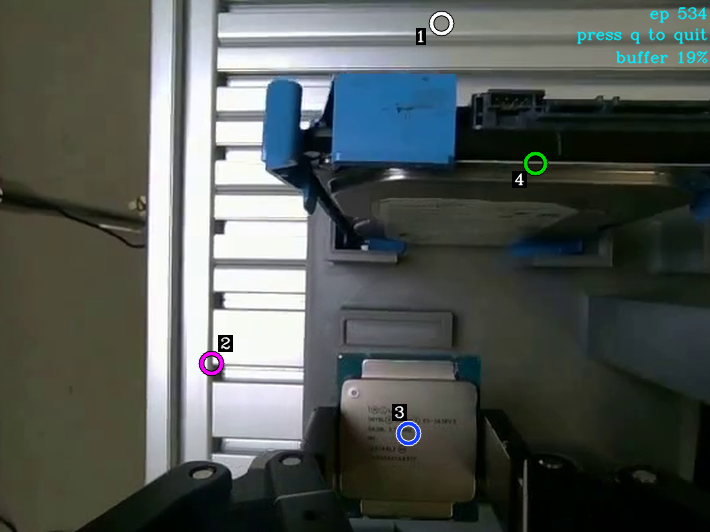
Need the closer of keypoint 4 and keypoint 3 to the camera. keypoint 4
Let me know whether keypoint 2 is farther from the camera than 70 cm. nope
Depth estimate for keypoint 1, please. 26.7 cm
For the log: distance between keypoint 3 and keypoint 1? 22.0 cm
